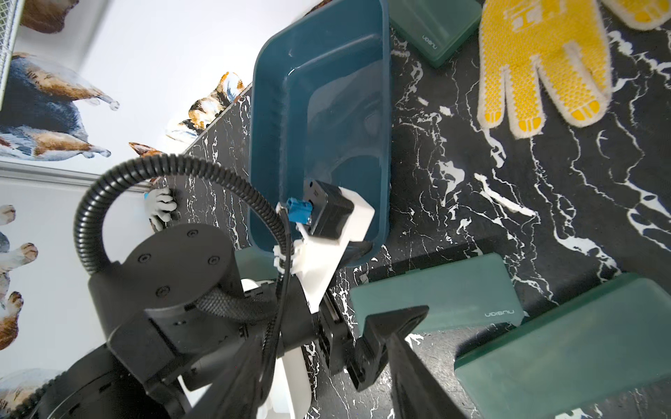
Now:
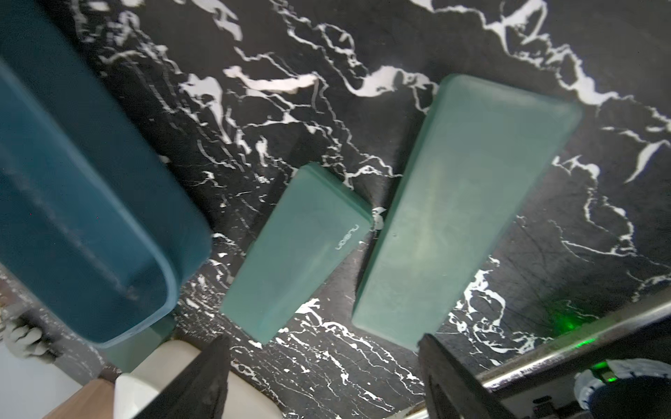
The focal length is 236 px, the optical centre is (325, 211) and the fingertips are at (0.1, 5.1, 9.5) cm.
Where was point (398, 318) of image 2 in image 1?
[498, 394]
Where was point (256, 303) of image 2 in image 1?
[384, 307]
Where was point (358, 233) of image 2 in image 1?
[511, 316]
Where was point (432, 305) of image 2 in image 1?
[530, 406]
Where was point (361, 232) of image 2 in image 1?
[512, 317]
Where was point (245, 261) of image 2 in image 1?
[397, 276]
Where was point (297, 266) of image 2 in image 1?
[440, 305]
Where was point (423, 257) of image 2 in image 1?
[541, 368]
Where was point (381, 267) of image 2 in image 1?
[507, 350]
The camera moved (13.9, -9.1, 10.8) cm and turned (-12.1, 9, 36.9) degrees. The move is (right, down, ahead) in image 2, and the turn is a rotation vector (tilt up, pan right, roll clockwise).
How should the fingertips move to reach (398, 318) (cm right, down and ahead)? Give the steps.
Same point in image 1: (498, 394)
Lens distortion: small
Without the rotation = (498, 394) rotated by (12.1, -9, -36.9) degrees = (484, 213)
Shift in y = 213 - 318 = -105 px
Pixels from centre = 213 - 211 = 2 px
Depth = (focal length * move down - pixels from centre * move ahead) / shift = (236 * (-9.1) - 2 * 10.8) / (-105) = (-2147.6 - 21.6) / (-105) = -2169.2 / (-105) = 20.7 cm
Right of the camera: about 6.4 cm
Down from the camera: about 8.7 cm
From the fingertips = (right, down, depth) - fingertips = (6.4, 8.7, 20.7) - (0.1, 5.1, 9.5) = (6.3, 3.6, 11.2) cm
Is that point where the fingertips would close? no
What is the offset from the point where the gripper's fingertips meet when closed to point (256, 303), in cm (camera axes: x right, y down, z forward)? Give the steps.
Same point in image 1: (384, 307)
Lens distortion: small
Without the rotation = (384, 307) rotated by (12.1, -9, -36.9) degrees = (373, 215)
Shift in x = 373 - 256 = 117 px
Pixels from centre = 373 - 325 = 48 px
Depth = (focal length * move right - pixels from centre * move ahead) / shift = (236 * 13.9 - 48 * 10.8) / 117 = (3280.4 - 518.4) / 117 = 2762 / 117 = 23.6 cm
Right of the camera: about -6.9 cm
Down from the camera: about 8.6 cm
From the fingertips = (right, down, depth) - fingertips = (-6.9, 8.6, 23.6) - (0.1, 5.1, 9.5) = (-7.0, 3.5, 14.1) cm
Is that point where the fingertips would close? no
